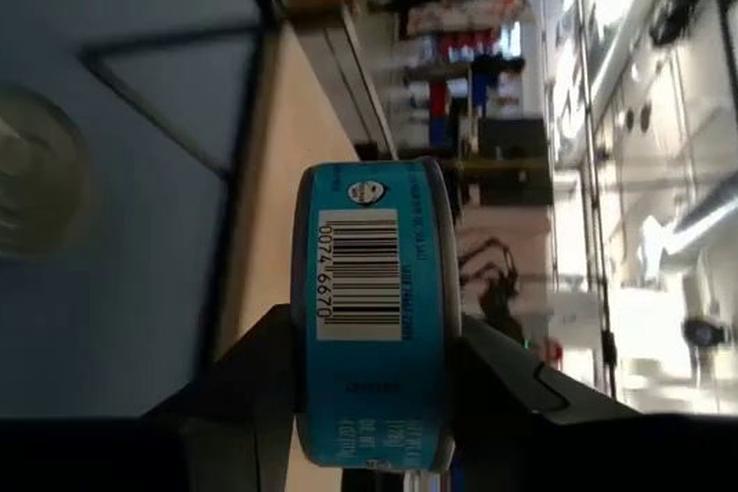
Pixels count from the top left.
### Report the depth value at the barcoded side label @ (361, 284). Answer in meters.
0.091 m.

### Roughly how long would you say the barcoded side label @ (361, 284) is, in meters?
0.028 m.

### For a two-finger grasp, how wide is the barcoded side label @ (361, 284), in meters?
0.017 m.

